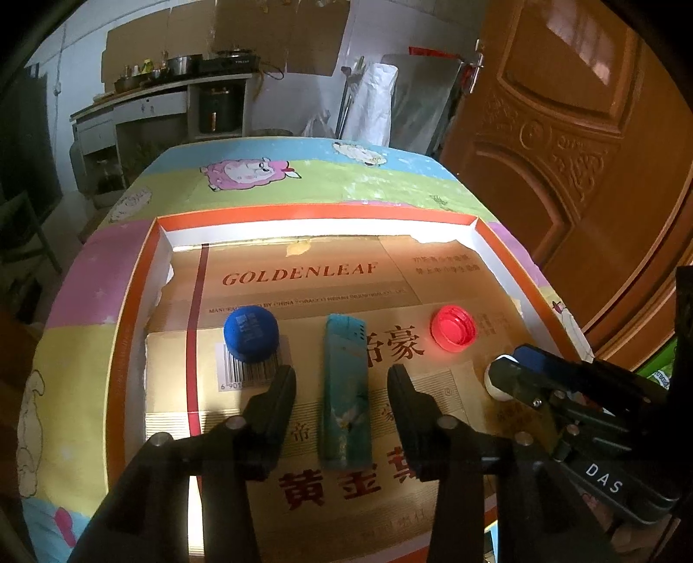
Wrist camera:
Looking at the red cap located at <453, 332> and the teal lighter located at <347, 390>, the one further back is the red cap.
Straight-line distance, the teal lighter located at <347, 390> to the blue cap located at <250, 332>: 5.5 cm.
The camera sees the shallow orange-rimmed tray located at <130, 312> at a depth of 11.4 cm.
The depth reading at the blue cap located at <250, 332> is 12.7 cm.
